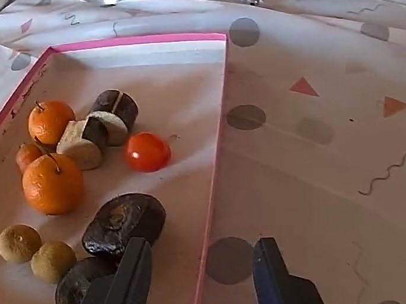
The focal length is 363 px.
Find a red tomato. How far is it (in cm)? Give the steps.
Pixel: (148, 150)
Edges: (123, 152), (171, 152)
Size in pixels = 171 - 123 = 48 px
Physical size: about 3.3 cm
Distance from the camera = focal length * physical size / size in pixels = 363 * 3.3 / 48 = 25.0 cm
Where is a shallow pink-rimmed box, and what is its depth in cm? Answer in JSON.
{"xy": [209, 150], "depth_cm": 26.1}
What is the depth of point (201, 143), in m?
0.266
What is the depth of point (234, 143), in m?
0.267
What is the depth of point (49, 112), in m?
0.259
